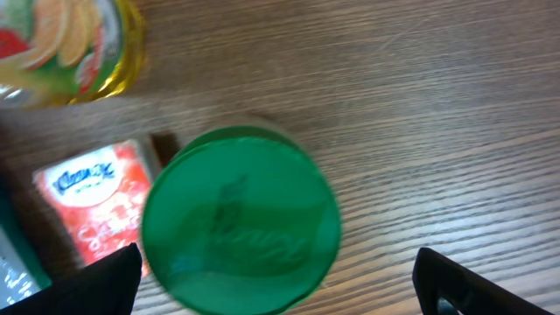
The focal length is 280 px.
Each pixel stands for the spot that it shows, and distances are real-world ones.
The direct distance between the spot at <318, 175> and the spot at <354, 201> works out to 4.0 in.
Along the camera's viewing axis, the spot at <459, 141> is 7.1 in out.
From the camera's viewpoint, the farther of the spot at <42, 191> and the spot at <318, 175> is the spot at <42, 191>.
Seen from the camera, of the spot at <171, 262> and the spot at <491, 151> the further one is the spot at <491, 151>.
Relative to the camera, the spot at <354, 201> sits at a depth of 7.2 in.
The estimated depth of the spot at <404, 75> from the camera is 6.6 in.
